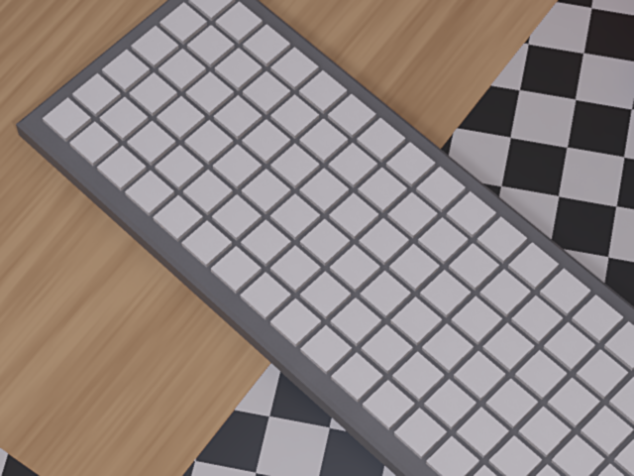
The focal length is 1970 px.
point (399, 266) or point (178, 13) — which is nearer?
point (399, 266)

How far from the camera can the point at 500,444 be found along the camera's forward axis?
85.2cm

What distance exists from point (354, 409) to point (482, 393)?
5.7 cm

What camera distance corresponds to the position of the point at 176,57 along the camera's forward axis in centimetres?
94.5

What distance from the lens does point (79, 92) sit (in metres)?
0.936

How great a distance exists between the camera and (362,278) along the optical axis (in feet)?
2.912

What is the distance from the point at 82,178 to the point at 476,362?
0.667ft

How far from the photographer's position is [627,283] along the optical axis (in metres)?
0.904

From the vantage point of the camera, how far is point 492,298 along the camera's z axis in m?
0.882

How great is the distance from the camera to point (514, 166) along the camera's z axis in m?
0.934

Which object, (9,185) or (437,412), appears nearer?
(437,412)

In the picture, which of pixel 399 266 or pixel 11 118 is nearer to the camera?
pixel 399 266

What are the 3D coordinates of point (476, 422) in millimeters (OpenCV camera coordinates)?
(69, 80, 854)

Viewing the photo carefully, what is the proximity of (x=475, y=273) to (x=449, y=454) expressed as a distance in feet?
0.291

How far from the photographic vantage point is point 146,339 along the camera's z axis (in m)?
0.893

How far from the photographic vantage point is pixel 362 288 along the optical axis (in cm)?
88.9

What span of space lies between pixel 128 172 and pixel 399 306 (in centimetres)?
14.2

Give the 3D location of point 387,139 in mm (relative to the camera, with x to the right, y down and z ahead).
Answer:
(33, -46, 922)

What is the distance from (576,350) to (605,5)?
0.651ft

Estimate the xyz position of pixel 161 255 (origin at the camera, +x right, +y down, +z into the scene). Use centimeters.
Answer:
(-7.1, 0.8, 90.0)

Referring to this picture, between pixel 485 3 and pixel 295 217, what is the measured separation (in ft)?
0.527
